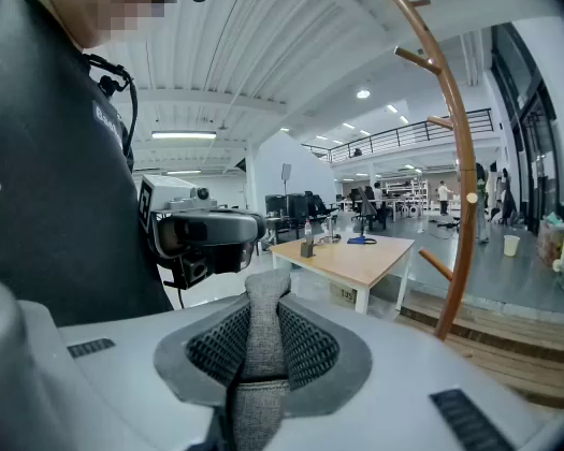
Q: Say which is nearer to the lens: the spot at pixel (181, 264) or the spot at pixel (266, 336).
A: The closer one is the spot at pixel (266, 336).
Q: Which of these is closer to the viewer: the spot at pixel (232, 220) or the spot at pixel (260, 74)?
A: The spot at pixel (232, 220), it seems.
Q: What's the distance to the spot at pixel (233, 121) from the camera position?
A: Close to 297.2 cm.
Q: distance from camera to the spot at pixel (223, 96)?
A: 198.2 cm or so.
Q: Tell me if the spot at pixel (175, 227) is beyond 8 cm from the camera. Return a boolean.
A: True
